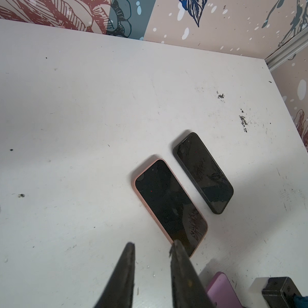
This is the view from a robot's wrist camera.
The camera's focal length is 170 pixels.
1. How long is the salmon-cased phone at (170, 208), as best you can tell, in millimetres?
146 millimetres.
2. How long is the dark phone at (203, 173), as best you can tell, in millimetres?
150 millimetres.
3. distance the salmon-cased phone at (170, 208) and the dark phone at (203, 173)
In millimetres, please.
102 millimetres.
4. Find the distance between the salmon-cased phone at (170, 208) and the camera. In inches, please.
11.2 inches.
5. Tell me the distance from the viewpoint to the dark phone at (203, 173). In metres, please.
0.341 metres.
